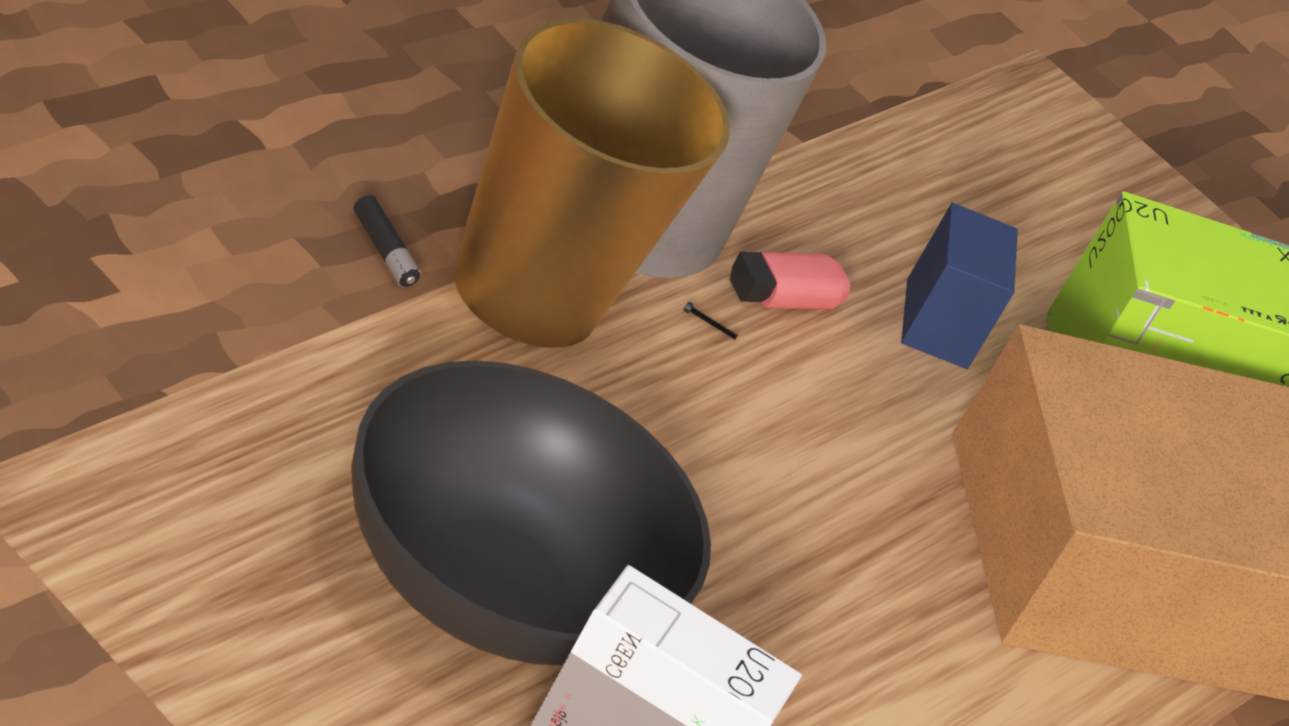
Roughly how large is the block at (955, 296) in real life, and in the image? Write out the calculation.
True size ≈ 6.5 cm
Edges: (932, 355), (988, 216)
Size in the image = √((988 - 932)² + (355 - 216)²) = 150 px
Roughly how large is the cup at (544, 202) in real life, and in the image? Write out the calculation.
True size ≈ 13.1 cm
Edges: (469, 307), (660, 43)
Size in the image = √((660 - 469)² + (307 - 43)²) = 326 px
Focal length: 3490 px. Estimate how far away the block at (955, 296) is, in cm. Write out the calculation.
Distance = focal length · true size / size in the image = 3490 · 6.5 / 150 = 151.2 cm
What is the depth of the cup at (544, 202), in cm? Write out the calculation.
Distance = focal length · true size / size in the image = 3490 · 13.1 / 326 = 140.2 cm
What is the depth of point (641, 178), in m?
1.340
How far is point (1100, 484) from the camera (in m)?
1.377
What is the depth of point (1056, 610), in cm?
137.9
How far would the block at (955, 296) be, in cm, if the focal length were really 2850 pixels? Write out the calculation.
Distance = focal length · true size / size in the image = 2850 · 6.5 / 150 = 123.5 cm
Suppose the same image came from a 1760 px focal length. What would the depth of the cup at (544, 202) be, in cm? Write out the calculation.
Distance = focal length · true size / size in the image = 1760 · 13.1 / 326 = 70.7 cm
